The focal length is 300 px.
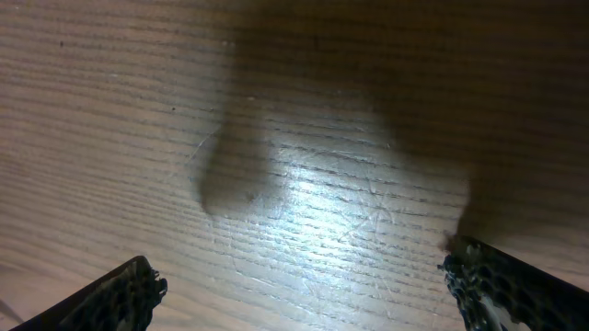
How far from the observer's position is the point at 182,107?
0.099 metres

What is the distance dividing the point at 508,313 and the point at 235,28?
10.1cm

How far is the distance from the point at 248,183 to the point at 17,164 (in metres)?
0.107

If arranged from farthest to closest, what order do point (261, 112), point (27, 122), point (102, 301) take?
point (27, 122)
point (261, 112)
point (102, 301)

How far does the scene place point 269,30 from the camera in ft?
0.276

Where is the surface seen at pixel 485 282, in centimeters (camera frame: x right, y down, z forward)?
(5.0, 3.1, 7.7)

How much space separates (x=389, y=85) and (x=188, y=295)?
0.124 m

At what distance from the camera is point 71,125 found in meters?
0.113

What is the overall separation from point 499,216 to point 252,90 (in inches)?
3.34

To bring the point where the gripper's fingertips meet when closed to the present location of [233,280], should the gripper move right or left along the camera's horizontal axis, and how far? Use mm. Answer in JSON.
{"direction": "left", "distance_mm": 25}

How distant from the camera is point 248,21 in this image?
8.4cm

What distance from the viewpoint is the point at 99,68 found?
0.328 feet

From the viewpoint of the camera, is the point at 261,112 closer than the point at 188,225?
Yes

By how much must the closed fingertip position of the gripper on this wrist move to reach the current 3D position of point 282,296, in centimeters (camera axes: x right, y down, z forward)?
(-0.4, 2.1, 3.0)

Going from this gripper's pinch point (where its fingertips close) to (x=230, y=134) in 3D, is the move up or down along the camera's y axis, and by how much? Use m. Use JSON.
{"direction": "up", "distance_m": 0.045}

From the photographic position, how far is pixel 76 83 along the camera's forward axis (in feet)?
0.343

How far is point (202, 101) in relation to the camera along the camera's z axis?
97 mm

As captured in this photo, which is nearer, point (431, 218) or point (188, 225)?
point (431, 218)

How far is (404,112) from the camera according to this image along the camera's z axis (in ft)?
0.278

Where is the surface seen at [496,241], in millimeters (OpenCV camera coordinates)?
(65, 25, 94)

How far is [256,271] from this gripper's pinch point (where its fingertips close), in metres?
0.032

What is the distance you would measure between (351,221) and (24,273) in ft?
0.591

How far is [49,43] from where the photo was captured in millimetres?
101

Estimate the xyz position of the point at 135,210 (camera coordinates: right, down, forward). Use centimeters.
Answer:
(-6.5, 1.9, 12.3)

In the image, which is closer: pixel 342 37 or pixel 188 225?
pixel 342 37

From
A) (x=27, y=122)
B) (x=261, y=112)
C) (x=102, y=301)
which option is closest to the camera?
(x=102, y=301)
